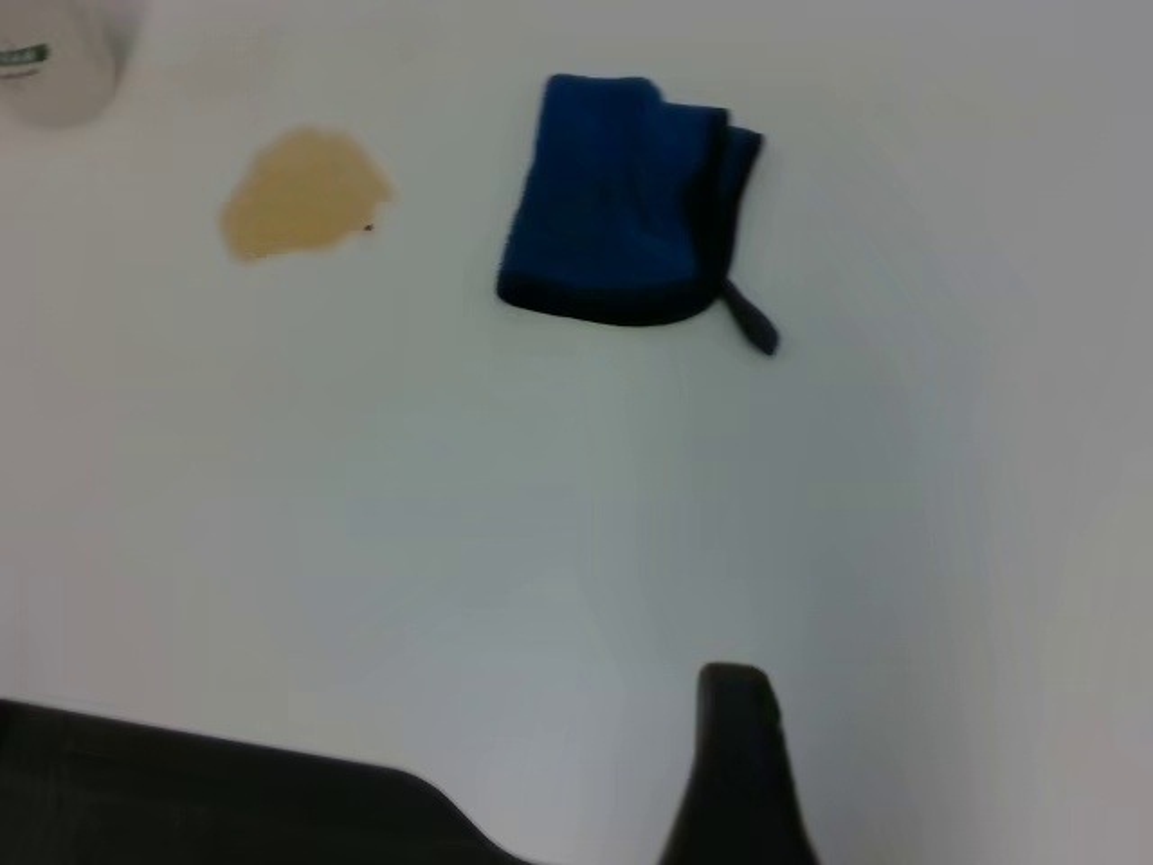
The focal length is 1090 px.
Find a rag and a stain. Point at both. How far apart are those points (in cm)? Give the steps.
Rag: at (622, 227), depth ≈ 51.4 cm
Stain: at (305, 193), depth ≈ 53.8 cm
Offset in the image plane ≈ 15.5 cm
Depth offset = 53.8 − 51.4 = 2.4 cm
Distance = √(offset in the image plane² + depth offset²) = √(15.5² + 2.4²) = 15.7 cm
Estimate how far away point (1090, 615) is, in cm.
45.0
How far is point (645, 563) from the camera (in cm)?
46.5
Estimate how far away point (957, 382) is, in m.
0.49
